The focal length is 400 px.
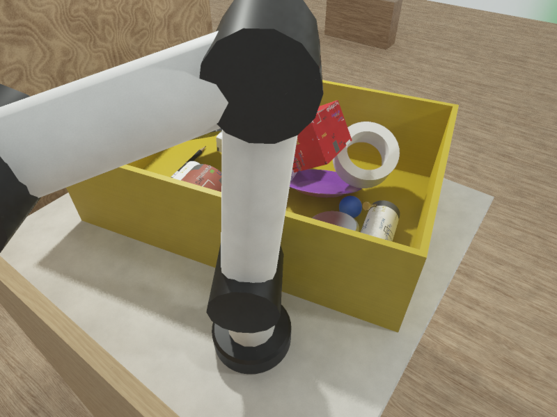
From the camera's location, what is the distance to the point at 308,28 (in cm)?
28.7

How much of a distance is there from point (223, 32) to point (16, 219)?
18.2cm

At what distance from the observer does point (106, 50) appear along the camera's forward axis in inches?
32.46

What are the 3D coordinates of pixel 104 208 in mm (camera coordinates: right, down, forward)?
(-305, 1, 706)

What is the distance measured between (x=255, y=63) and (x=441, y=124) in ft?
2.008

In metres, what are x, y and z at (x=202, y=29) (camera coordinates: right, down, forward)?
(-0.189, -0.449, 1.009)

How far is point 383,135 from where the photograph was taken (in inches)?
29.07

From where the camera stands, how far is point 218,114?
28.5 centimetres

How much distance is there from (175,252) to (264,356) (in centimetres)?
26.6

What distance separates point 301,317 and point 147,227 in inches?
11.84

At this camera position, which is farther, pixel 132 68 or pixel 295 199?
pixel 295 199

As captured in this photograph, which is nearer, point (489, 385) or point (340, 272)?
point (340, 272)

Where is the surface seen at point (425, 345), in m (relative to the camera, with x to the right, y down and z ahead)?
(0.551, 0.512, 1.508)

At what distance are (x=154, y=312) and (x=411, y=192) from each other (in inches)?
21.26

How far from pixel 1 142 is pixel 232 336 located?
1.231ft

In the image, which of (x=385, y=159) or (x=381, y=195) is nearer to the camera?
(x=385, y=159)

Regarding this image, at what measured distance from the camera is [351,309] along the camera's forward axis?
602mm

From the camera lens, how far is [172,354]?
0.569 metres

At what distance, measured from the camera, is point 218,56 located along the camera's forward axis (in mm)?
258

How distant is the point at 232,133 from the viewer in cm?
29.7

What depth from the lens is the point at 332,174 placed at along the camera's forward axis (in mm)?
854

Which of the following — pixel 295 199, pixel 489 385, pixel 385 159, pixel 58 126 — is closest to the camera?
pixel 58 126

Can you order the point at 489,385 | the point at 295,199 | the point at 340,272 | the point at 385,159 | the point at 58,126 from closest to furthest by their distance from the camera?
the point at 58,126 < the point at 340,272 < the point at 385,159 < the point at 295,199 < the point at 489,385
